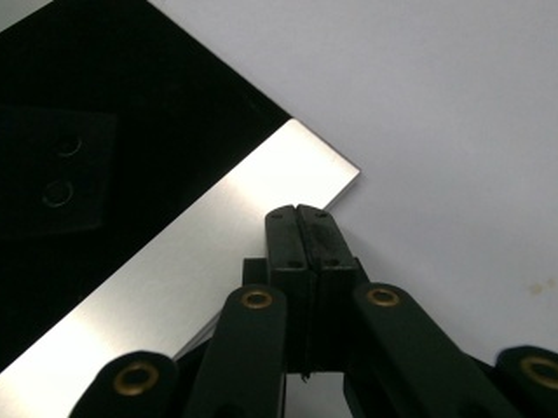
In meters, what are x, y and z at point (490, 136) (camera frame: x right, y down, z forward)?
(0.072, -0.025, 0.131)

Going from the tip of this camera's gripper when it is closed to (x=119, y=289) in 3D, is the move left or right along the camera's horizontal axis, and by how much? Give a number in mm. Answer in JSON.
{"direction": "left", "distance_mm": 50}

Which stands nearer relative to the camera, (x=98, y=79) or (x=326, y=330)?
(x=326, y=330)

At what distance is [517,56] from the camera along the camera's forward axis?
0.144 m

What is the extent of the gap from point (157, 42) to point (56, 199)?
68 mm

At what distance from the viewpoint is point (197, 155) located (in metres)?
0.123

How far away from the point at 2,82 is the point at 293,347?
134mm

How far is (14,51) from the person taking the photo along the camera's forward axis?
0.134 m

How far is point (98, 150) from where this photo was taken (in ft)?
0.397

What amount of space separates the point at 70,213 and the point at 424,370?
0.344ft

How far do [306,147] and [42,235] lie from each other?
86mm

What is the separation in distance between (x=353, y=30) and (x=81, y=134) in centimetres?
10.6

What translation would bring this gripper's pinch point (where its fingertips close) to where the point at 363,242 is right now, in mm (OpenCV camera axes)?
(21, 4, 3)

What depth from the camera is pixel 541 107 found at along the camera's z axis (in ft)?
0.448

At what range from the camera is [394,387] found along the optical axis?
5.5 cm

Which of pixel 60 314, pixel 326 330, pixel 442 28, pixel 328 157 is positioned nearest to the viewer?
pixel 326 330

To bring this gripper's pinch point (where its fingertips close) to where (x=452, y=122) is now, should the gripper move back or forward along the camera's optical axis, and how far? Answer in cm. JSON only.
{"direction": "forward", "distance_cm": 2.0}

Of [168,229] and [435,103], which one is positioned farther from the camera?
[435,103]

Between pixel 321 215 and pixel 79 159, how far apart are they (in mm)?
80

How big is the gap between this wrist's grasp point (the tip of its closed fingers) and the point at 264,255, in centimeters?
1.9

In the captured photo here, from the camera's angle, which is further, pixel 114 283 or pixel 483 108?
pixel 483 108

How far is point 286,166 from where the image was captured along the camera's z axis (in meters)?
0.123

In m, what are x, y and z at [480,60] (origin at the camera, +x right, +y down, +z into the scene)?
(0.075, -0.055, 0.143)

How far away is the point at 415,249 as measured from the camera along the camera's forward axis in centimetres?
11.5

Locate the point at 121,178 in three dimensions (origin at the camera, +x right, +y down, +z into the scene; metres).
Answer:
(-0.050, -0.010, 0.118)

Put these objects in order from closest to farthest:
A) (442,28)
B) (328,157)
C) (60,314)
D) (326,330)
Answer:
(326,330), (60,314), (328,157), (442,28)

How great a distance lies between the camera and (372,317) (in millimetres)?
65
